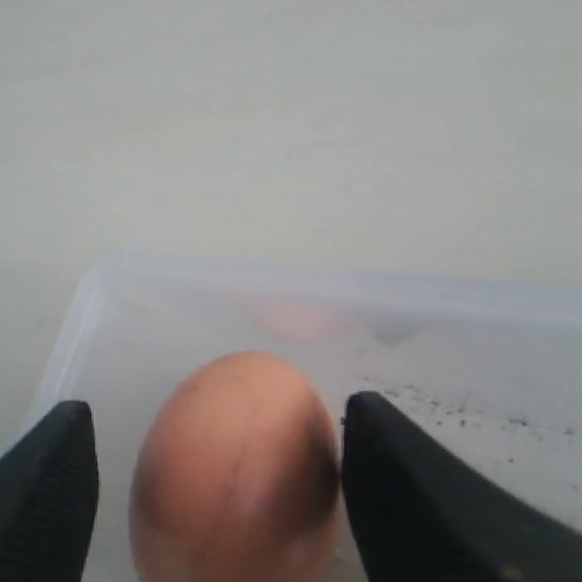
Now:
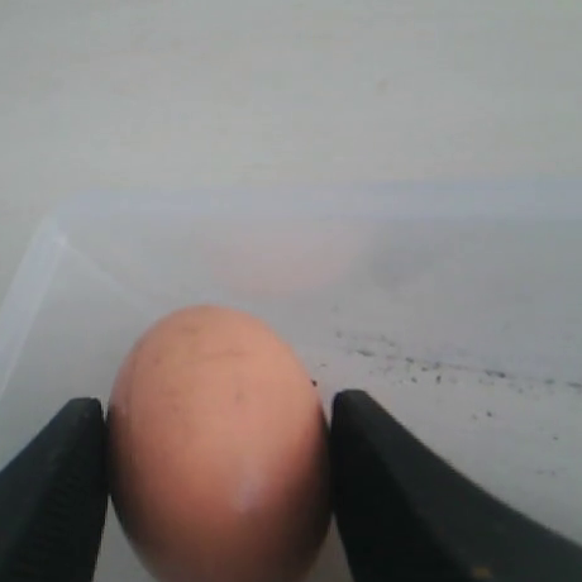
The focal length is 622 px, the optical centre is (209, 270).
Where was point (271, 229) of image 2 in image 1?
[220, 302]
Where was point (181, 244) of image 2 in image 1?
[145, 316]
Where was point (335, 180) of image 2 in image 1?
[272, 258]
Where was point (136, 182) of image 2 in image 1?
[105, 257]
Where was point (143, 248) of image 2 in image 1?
[113, 319]
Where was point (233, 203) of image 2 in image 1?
[188, 277]
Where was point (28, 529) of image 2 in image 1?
on the gripper
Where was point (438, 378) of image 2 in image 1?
moved
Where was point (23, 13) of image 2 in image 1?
out of view
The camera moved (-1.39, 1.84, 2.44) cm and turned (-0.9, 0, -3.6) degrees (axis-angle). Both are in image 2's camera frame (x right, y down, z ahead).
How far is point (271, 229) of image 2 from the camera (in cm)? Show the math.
In image 1: (220, 302)
Lens distortion: small
Corrected for the turn = (220, 302) rotated by (0.9, 0, 3.6) degrees = (218, 293)
Parallax in y = 293 - 229 = 64 px
Pixels from centre = 293 - 270 = 23 px
Depth = (focal length × move down - pixels from centre × move ahead) / parallax = (622 × 1.84 - 23 × 2.44) / 64 = (1144.48 - 56.12) / 64 = 1088.36 / 64 = 17.0 cm
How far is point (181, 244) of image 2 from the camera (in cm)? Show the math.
In image 1: (145, 316)
Lens distortion: small
Corrected for the turn = (145, 316) rotated by (0.9, 0, 3.6) degrees = (143, 302)
Parallax in y = 302 - 244 = 58 px
Pixels from centre = 302 - 270 = 32 px
Depth = (focal length × move down - pixels from centre × move ahead) / parallax = (622 × 1.84 - 32 × 2.44) / 58 = (1144.48 - 78.08) / 58 = 1066.4 / 58 = 18.4 cm
